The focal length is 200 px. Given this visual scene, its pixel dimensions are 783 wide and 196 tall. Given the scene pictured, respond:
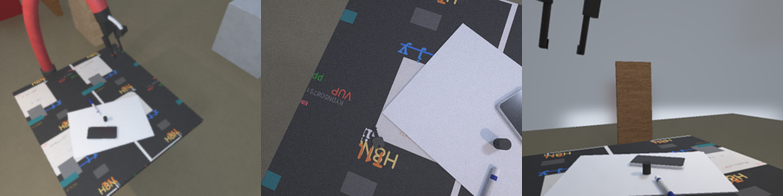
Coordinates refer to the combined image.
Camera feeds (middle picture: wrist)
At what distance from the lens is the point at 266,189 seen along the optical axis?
39.5cm

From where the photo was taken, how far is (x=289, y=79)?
112.1 cm

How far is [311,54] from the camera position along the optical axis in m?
1.144

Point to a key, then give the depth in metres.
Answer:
[377, 140], 0.401 metres

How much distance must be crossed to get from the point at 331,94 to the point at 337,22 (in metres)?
0.881

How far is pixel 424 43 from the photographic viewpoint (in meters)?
0.440

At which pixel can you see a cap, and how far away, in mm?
[502, 144], 364 mm

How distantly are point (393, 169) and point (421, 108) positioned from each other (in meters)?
0.131

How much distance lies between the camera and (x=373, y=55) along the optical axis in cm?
44.0

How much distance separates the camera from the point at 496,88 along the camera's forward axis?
41.1cm

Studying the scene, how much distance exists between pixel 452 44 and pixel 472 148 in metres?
0.216

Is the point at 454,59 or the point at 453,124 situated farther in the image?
the point at 454,59

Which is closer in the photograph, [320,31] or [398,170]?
[398,170]

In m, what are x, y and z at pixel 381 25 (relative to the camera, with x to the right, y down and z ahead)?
(-0.022, -0.161, 0.453)

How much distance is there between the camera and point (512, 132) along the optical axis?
1.291ft

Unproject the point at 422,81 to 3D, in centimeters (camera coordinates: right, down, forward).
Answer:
(6.4, -3.4, 42.1)

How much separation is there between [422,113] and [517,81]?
0.201 meters

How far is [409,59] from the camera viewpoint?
0.434 m

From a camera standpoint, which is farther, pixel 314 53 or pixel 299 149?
pixel 314 53
